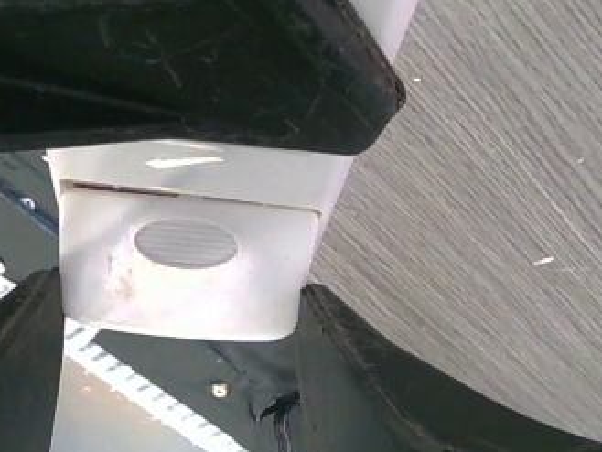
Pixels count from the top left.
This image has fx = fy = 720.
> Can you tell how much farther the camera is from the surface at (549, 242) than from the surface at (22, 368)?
About 0.230 m.
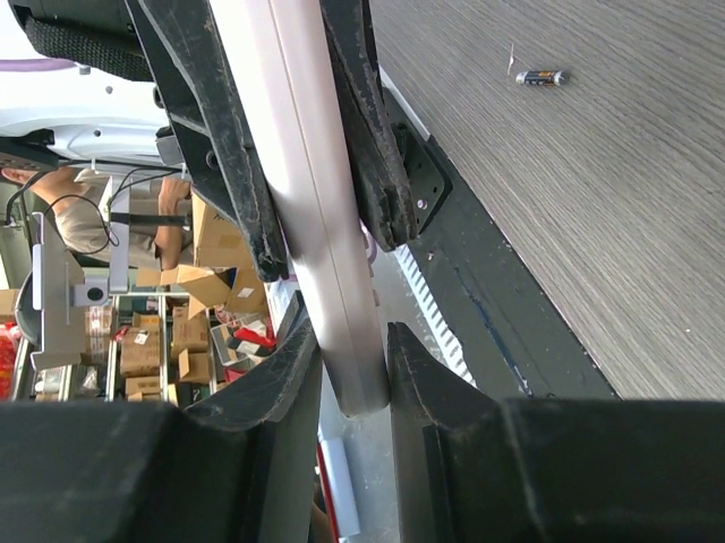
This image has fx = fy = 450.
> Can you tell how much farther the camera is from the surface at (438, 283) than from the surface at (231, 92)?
About 0.337 m.
